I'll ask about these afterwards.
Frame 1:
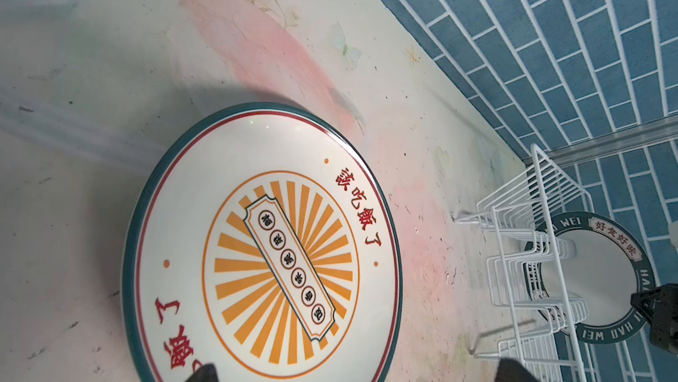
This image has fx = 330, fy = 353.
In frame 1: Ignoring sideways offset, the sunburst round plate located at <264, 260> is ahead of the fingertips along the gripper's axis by 110 mm.
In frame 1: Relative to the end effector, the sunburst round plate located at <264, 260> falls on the left.
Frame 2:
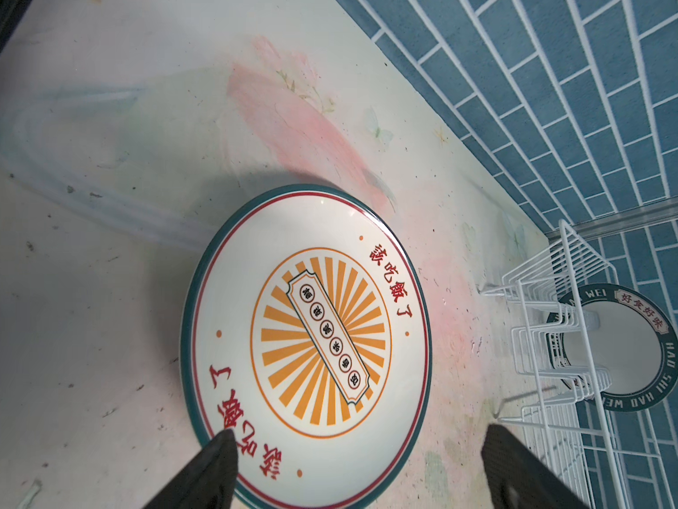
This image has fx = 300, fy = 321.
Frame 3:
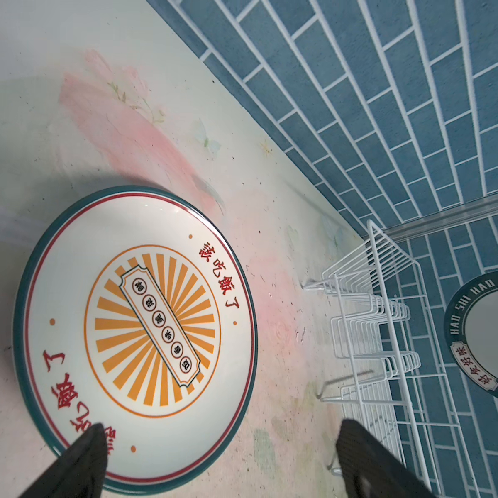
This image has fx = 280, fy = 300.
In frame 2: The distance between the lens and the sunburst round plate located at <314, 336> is 215 mm.
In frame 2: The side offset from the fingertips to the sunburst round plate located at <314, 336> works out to 31 mm to the left.
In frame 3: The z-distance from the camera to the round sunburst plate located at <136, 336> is 209 mm.
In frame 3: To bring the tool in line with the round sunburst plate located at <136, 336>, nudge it left.
